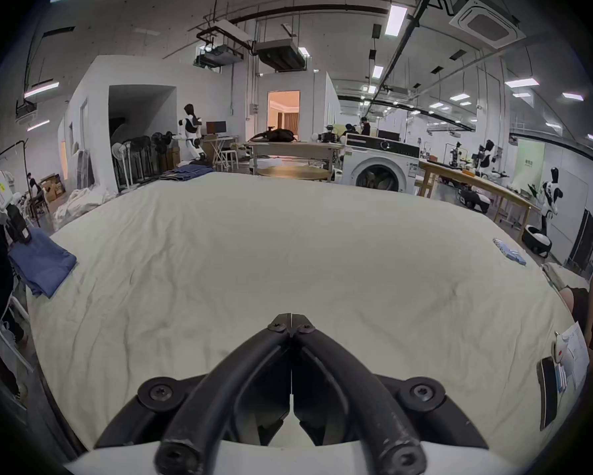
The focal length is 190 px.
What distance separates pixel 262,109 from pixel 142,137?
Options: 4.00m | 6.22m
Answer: 4.00m
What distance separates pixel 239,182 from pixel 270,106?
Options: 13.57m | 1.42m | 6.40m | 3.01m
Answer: 6.40m
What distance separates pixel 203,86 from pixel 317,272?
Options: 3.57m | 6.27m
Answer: 6.27m
